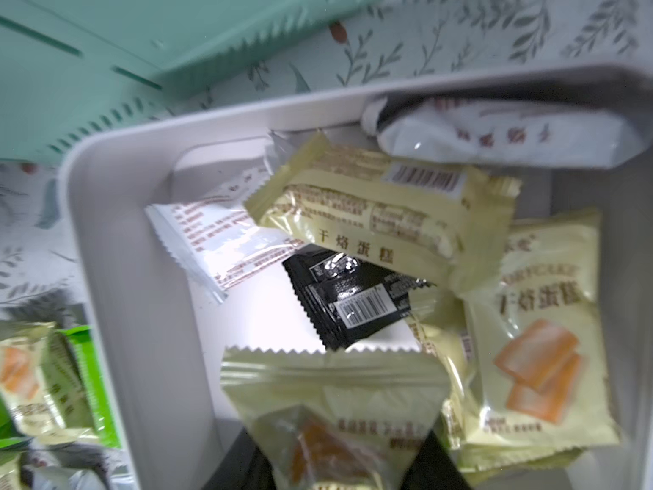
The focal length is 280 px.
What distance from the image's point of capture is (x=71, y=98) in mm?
117

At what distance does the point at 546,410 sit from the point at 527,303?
0.118ft

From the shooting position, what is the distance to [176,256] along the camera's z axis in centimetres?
13.7

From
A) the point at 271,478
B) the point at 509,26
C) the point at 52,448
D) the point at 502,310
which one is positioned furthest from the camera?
the point at 52,448

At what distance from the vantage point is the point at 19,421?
18.6 centimetres

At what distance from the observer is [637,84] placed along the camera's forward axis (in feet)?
0.232

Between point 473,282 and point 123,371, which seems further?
point 123,371

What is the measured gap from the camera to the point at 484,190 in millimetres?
92

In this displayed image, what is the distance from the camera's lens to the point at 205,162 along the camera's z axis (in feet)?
0.481

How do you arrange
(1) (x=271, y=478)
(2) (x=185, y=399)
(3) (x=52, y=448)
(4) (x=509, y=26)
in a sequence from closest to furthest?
(1) (x=271, y=478) → (4) (x=509, y=26) → (2) (x=185, y=399) → (3) (x=52, y=448)

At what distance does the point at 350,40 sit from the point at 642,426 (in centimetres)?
17.4

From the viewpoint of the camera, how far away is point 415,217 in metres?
0.086

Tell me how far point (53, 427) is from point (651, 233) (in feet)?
0.978

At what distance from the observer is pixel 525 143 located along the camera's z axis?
0.081m

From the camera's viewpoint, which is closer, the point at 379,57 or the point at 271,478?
the point at 271,478

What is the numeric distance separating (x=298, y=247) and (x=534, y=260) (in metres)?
0.092

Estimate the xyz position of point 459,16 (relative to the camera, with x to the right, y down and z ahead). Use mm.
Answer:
(59, -94, 122)

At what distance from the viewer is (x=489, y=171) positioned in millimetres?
95

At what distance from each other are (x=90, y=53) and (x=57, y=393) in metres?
0.179

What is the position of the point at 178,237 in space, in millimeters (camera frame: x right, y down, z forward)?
(-67, -3, 133)

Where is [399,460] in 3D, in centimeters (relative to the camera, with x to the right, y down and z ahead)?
(1.6, 4.2, 6.0)

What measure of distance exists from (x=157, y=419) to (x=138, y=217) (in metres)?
0.085
